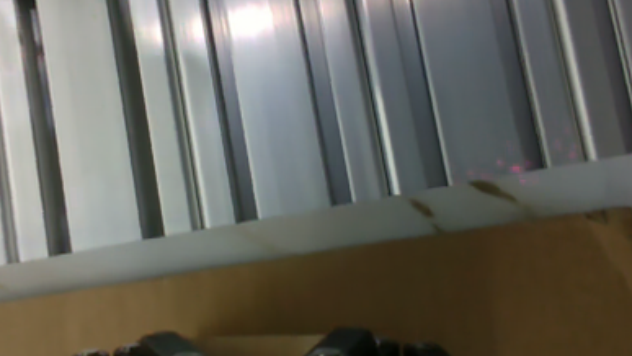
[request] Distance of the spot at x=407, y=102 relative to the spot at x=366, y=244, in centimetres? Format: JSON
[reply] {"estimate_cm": 6.1}
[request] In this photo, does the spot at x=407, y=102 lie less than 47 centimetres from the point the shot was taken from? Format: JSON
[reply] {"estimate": true}
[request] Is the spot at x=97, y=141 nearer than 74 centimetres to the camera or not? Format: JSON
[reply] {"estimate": true}
